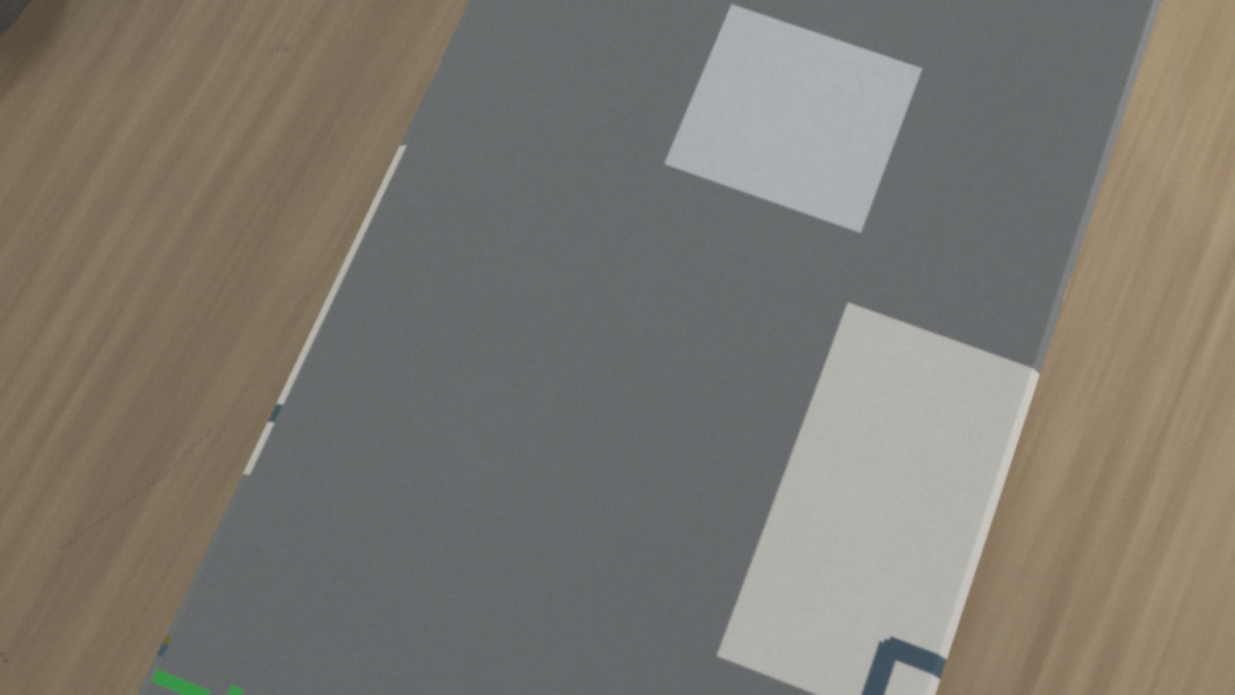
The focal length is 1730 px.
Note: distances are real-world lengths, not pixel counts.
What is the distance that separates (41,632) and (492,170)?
0.258 m

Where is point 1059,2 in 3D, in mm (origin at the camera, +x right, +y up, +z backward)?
(40, 31, -156)

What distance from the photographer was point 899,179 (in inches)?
5.91

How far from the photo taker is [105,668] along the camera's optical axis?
14.45 inches

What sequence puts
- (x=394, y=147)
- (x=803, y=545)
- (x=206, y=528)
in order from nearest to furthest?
(x=803, y=545), (x=206, y=528), (x=394, y=147)

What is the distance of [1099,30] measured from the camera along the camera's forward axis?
155 mm

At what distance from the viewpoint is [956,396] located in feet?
0.471

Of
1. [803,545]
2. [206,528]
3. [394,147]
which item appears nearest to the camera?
[803,545]

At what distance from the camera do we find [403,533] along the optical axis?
0.459ft

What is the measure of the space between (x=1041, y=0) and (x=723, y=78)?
0.098 ft

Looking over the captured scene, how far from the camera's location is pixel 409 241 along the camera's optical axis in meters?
0.149

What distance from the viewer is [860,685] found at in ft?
0.445

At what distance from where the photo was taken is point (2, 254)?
399 millimetres

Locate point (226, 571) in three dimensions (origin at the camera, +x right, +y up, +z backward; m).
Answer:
(-0.032, -0.018, -0.139)

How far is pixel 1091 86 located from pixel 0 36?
13.04 inches

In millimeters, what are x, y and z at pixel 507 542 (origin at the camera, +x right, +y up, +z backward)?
(-9, -16, -140)

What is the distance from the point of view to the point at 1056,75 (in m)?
0.153

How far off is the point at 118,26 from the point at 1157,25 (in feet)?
0.826

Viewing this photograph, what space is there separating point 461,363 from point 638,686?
0.031 metres

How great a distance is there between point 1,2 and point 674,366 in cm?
31.7

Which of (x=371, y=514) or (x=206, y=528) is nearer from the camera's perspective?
(x=371, y=514)

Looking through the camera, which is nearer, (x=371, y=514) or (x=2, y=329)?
(x=371, y=514)
